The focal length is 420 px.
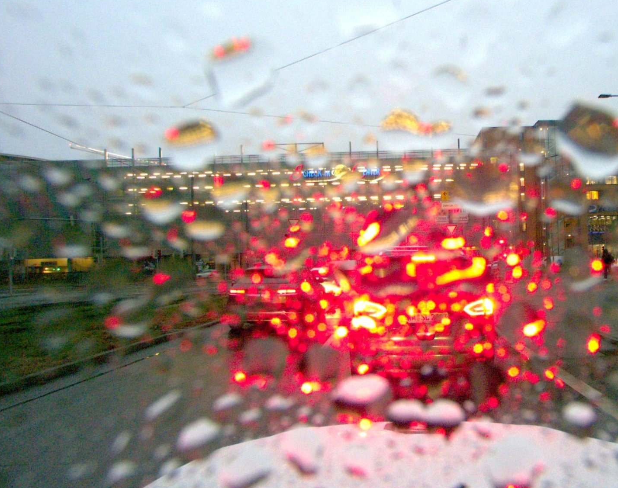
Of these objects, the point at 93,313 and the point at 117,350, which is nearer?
the point at 117,350

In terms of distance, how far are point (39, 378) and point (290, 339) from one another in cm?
478

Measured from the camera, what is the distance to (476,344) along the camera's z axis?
4399 millimetres

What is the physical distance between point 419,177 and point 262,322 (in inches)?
746

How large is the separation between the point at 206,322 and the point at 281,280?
2784mm

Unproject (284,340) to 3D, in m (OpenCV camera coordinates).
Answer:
(-0.47, 2.24, 10.26)

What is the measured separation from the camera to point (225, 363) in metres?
10.4

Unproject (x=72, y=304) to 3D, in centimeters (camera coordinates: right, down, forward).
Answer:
(-999, 272, 2176)

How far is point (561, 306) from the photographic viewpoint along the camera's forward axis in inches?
424

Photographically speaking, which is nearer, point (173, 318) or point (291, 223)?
point (173, 318)

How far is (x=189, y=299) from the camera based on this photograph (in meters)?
21.2

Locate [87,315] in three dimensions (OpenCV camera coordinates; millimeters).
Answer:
(-6598, 2266, 15238)

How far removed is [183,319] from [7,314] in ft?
28.8

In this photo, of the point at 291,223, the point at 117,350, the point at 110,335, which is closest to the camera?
the point at 117,350

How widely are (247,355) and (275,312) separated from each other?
1134mm

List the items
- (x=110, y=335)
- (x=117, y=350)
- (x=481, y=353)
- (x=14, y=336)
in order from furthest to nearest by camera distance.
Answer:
(x=14, y=336), (x=110, y=335), (x=117, y=350), (x=481, y=353)

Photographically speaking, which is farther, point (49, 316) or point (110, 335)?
point (49, 316)

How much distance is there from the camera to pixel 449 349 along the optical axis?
4.44 metres

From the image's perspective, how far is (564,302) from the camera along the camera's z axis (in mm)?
11769

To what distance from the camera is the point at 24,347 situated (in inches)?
364

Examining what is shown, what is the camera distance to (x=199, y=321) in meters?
12.1

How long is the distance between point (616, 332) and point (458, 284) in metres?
5.17

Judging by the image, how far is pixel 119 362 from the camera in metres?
7.98
